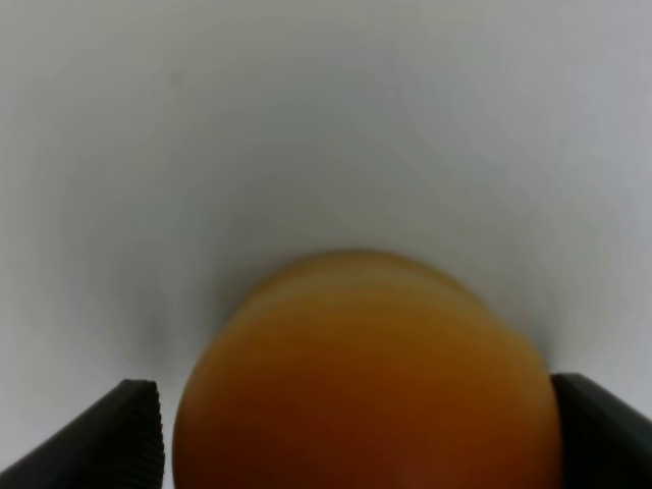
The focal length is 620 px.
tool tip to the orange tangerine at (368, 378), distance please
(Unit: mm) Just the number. 32
